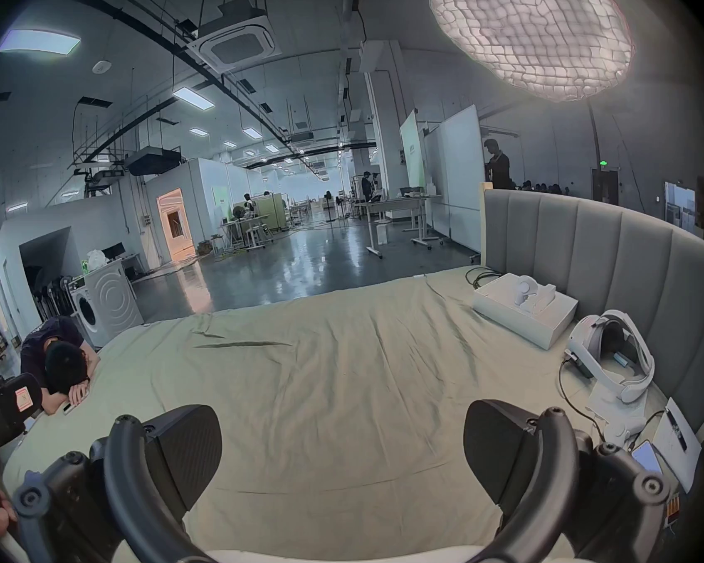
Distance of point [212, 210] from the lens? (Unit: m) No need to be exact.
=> 6.1 m.
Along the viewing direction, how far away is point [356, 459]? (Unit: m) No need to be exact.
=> Looks like 0.3 m.
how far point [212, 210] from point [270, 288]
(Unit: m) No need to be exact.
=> My estimate is 5.2 m.
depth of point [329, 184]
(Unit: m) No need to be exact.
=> Somewhere near 6.7 m.
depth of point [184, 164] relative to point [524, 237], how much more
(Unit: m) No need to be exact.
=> 4.8 m more distance.
